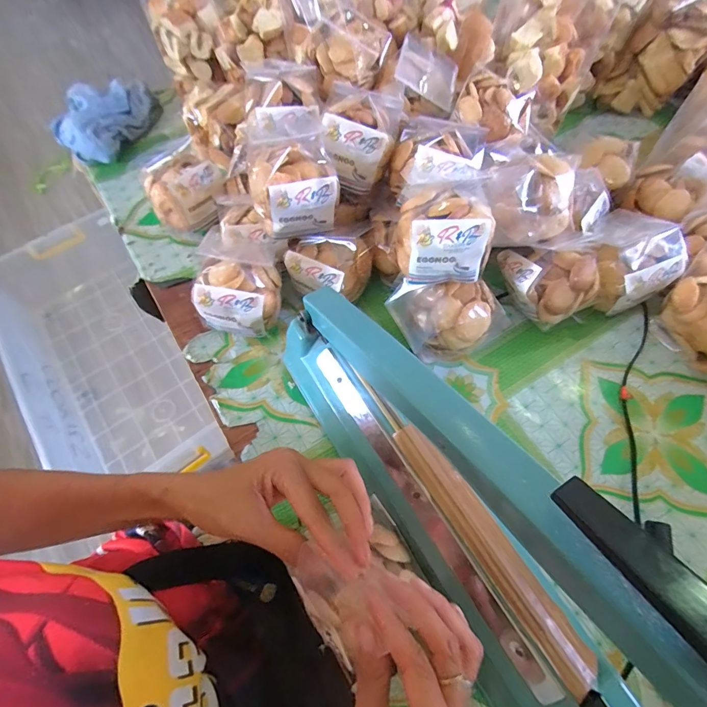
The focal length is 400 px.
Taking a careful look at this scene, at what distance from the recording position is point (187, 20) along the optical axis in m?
0.584

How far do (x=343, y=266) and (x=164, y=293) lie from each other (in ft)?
0.805

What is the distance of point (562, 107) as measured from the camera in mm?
538

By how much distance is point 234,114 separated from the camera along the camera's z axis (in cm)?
55.6

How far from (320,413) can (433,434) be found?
189 mm

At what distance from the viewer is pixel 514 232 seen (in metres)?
0.418

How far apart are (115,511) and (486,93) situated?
55.0 cm

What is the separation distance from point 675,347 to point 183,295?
0.598m

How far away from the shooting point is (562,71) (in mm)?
518

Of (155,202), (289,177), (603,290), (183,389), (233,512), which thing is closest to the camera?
(233,512)

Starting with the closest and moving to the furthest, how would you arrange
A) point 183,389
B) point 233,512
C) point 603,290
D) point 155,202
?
point 233,512
point 603,290
point 155,202
point 183,389

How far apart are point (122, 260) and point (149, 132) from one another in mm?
800

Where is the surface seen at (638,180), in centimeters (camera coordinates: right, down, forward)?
(35.9, -21.8, 50.4)

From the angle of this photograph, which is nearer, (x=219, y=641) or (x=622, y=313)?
(x=219, y=641)

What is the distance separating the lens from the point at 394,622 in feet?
0.760

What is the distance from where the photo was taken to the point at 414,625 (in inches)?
9.05

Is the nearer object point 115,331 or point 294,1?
point 294,1

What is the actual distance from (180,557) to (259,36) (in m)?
0.662

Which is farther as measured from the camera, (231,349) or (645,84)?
(645,84)

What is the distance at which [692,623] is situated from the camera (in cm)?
14.7

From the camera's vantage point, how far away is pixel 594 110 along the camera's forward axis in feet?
2.185

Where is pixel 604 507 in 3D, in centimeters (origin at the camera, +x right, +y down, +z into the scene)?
(10.9, 6.7, 17.4)

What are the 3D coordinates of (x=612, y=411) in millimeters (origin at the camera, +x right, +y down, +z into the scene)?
(282, 63, 435)
